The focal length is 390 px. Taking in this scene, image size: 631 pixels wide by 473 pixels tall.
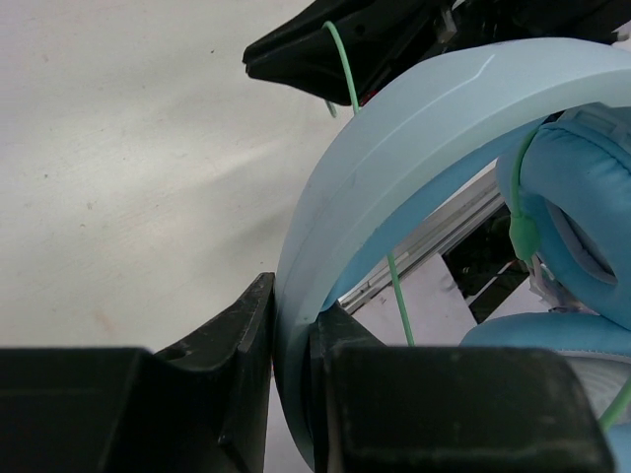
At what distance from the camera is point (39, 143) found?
1.169 feet

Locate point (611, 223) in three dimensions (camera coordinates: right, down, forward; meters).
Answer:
(0.107, -0.006, 0.134)

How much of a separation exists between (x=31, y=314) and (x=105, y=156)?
0.523 ft

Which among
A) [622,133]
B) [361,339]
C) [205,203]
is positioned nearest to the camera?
[361,339]

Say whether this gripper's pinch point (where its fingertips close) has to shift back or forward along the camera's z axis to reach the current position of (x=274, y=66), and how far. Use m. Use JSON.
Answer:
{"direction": "forward", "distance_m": 0.110}

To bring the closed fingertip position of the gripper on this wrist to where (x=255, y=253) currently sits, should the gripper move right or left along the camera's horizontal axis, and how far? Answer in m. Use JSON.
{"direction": "left", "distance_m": 0.051}

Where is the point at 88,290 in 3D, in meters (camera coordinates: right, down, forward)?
(-0.201, 0.046, 0.352)

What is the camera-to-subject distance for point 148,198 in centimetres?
38.6

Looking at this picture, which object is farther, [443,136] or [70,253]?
[70,253]

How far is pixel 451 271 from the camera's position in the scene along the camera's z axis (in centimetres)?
51.6

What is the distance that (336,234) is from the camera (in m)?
0.092

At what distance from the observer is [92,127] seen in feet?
1.234

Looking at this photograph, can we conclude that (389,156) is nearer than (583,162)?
Yes

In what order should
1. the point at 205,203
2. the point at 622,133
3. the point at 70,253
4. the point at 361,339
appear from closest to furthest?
the point at 361,339
the point at 622,133
the point at 70,253
the point at 205,203

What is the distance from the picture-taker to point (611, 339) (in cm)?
16.7

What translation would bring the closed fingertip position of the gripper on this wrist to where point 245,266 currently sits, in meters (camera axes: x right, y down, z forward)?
(-0.062, 0.011, 0.265)

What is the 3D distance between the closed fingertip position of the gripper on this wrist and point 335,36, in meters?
0.166

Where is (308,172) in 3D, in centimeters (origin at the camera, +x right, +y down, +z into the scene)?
(0.0, -8.1, 46.4)

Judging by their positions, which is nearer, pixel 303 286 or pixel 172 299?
pixel 303 286

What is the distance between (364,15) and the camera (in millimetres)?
225

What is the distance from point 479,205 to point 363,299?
224mm

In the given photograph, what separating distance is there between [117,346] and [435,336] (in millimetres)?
366

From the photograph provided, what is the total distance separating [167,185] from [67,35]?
0.177 metres

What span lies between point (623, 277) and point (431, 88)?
10.9 cm

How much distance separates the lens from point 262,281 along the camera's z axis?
13.3 centimetres

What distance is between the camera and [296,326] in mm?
99

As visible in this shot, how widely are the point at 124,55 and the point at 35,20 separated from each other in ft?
0.267
